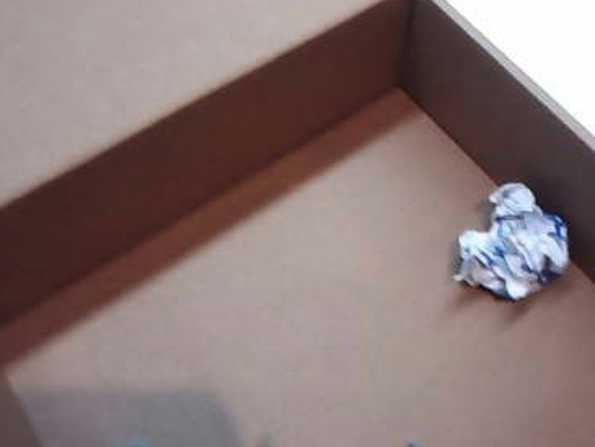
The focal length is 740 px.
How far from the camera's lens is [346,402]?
26.3 centimetres

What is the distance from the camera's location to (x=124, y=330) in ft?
0.90

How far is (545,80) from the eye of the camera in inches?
12.82

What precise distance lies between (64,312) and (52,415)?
0.119 feet

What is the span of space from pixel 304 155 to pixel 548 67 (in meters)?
0.12

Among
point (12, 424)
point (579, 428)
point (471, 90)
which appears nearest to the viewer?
point (12, 424)

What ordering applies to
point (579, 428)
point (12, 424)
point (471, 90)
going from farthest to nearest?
point (471, 90), point (579, 428), point (12, 424)

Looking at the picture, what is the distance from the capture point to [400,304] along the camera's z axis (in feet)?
0.91

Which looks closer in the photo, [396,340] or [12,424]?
[12,424]

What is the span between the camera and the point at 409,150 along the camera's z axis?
30.8 centimetres

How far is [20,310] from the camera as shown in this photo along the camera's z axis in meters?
0.28

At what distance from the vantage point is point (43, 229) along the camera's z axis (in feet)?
0.82

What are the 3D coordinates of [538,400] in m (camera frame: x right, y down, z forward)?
(0.086, 0.063, 0.263)

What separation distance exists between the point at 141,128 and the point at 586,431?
0.18 meters

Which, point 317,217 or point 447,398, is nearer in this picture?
point 447,398

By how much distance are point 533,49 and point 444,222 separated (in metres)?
0.10

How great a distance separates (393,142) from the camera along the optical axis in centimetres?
31.0

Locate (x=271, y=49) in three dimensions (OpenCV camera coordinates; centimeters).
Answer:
(-0.9, -6.1, 25.6)

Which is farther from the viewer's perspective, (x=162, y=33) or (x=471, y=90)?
(x=471, y=90)

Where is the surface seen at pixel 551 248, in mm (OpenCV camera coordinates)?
(91, 9, 261)

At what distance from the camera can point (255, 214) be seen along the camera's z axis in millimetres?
295

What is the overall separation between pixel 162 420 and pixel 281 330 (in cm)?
5.0

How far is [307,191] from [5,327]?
12.1 centimetres
